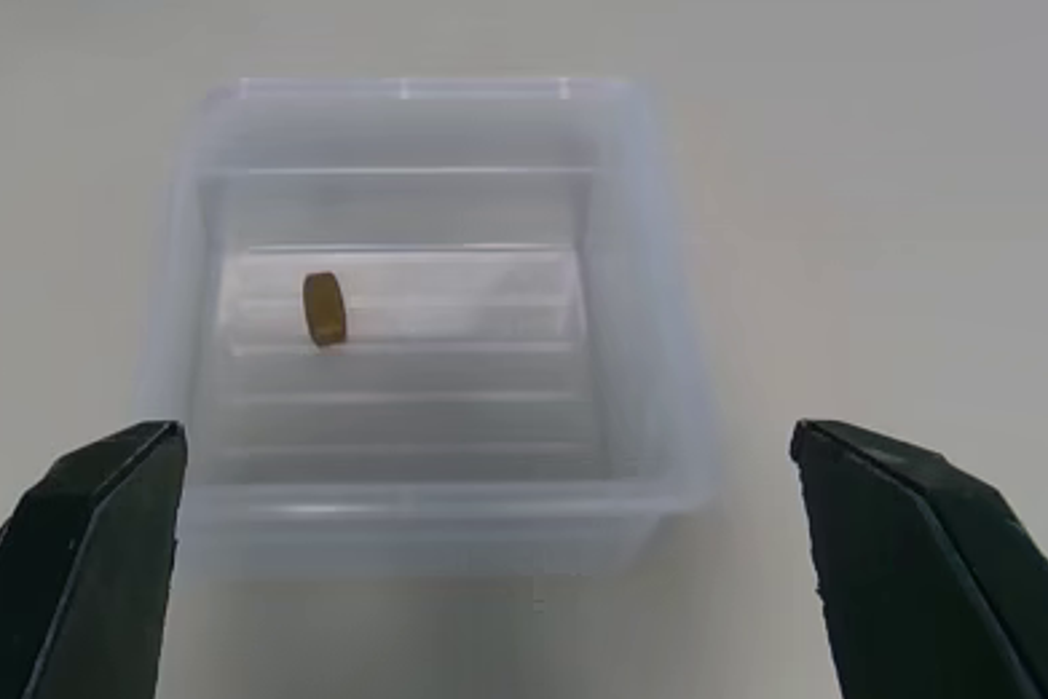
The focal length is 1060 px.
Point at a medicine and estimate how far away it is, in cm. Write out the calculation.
Location: (322, 298)
Opposite edges: (319, 273), (329, 347)
Size in pixels = √((329 - 319)² + (347 - 273)²) = 75 px
Actual size ≈ 1.8 cm
Distance = focal length × actual size / size in pixels = 1060 × 1.8 / 75 = 25.4 cm
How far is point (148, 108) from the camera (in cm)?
29.5
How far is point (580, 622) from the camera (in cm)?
21.3
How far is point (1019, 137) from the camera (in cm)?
28.2
